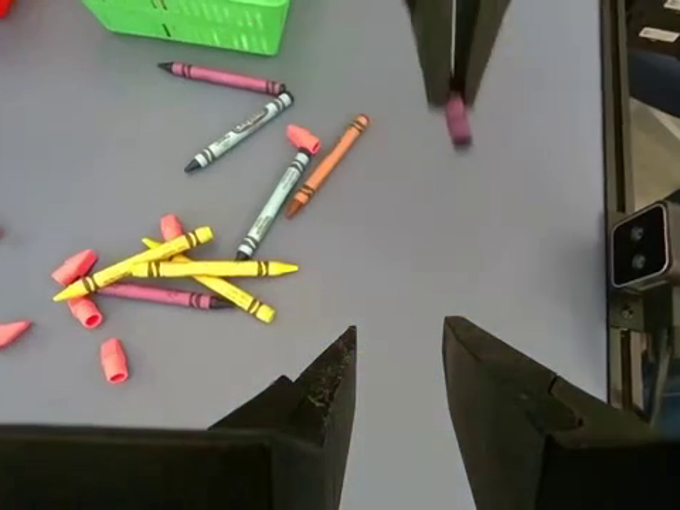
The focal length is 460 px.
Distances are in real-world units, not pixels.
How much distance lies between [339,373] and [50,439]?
0.046 meters

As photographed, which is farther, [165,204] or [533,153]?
[533,153]

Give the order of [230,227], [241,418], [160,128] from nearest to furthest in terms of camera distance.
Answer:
[241,418]
[230,227]
[160,128]

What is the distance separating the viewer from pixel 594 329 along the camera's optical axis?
0.279m

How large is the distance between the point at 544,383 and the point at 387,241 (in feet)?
0.727

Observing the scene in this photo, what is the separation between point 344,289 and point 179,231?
0.347ft

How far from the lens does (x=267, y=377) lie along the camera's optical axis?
0.846 feet

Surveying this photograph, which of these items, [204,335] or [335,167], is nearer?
[204,335]

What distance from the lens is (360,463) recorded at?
24.5 cm

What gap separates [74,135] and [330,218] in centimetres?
18.0

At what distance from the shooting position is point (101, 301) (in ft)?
0.877

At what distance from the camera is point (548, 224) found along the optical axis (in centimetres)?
30.2

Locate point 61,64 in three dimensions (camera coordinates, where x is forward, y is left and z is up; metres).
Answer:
(0.324, 0.196, 0.134)

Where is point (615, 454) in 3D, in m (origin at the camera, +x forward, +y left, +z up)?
(0.045, -0.028, -0.020)

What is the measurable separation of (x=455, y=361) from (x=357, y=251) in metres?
0.197

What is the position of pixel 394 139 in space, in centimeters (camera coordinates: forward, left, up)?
(31.7, -3.8, 8.0)

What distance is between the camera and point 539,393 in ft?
0.222

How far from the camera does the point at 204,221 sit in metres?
0.289

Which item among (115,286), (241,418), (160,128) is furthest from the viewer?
(160,128)

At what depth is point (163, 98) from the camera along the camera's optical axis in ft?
1.047

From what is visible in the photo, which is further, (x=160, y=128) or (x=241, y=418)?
(x=160, y=128)

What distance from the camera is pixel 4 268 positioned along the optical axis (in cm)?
27.1

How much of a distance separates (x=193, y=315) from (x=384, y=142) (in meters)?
0.169
